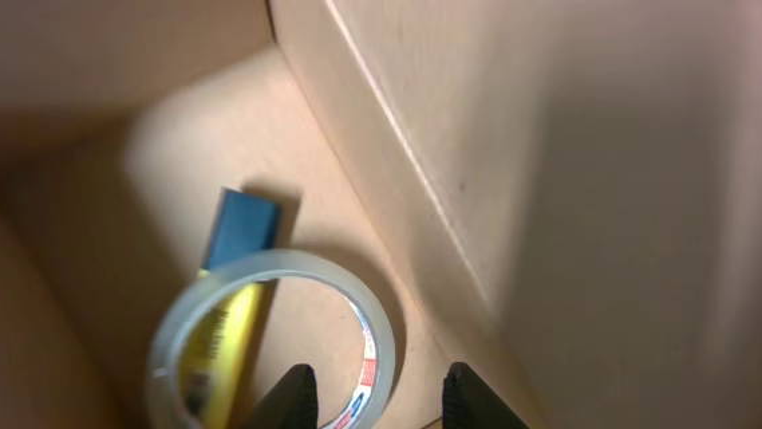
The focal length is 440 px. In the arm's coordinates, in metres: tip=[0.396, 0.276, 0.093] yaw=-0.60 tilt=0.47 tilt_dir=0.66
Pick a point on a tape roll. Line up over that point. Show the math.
Tape roll: at (272, 263)
Spot straight below the gripper: (343, 322)
Offset right in the image ≈ -0.029 m
Offset up in the image ≈ 0.027 m
Image right, in the arm's axes = (cos(yaw), sin(yaw)) = (cos(-0.60), sin(-0.60)) = (0.825, -0.565)
Image up, in the arm's axes = (-sin(yaw), cos(yaw)) = (0.565, 0.825)
Move = offset right × image right + offset up × image up = -0.029 × (0.825, -0.565) + 0.027 × (0.565, 0.825) = (-0.009, 0.039) m
Goal = tip + move = (0.396, 0.276) + (-0.009, 0.039) = (0.387, 0.315) m
Length of the move = √((-0.009)² + 0.039²) = 0.040 m
Lined up before moving (within 0.02 m)? 0.040 ≥ 0.02, so no
